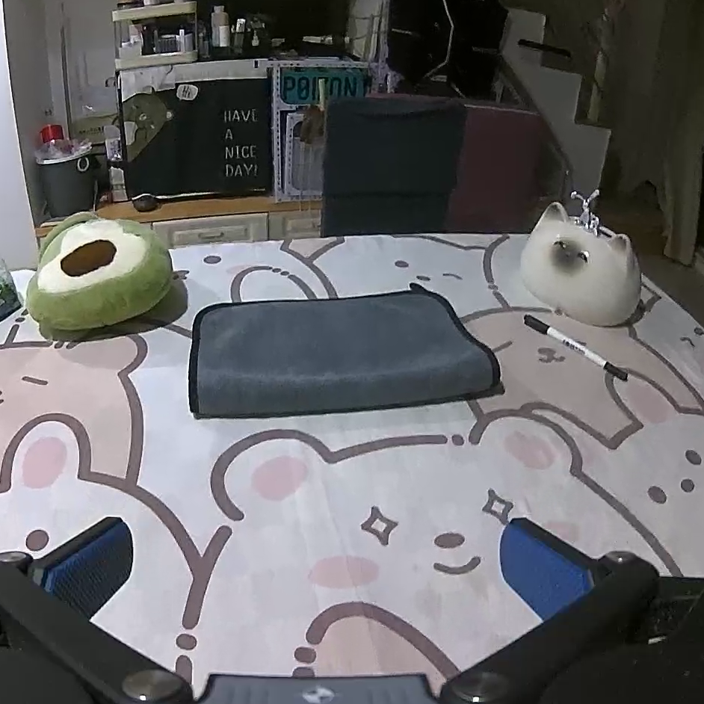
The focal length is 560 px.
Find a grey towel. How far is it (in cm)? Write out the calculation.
Pixel: (339, 356)
Edges: (188, 367), (478, 340)
Span in the image = √((478 - 188)² + (367 - 340)²) = 291 px
Physical span ≈ 29.9 cm
Depth = focal length · physical span / span in the image = 560 · 29.9 / 291 = 57.5 cm
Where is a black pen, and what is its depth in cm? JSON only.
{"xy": [576, 346], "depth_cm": 60.6}
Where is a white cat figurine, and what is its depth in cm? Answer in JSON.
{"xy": [578, 273], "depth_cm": 62.8}
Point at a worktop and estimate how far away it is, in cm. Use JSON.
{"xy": [242, 520], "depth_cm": 41.7}
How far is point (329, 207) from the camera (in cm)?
138.1
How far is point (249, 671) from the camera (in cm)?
32.4
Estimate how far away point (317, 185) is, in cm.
217.6
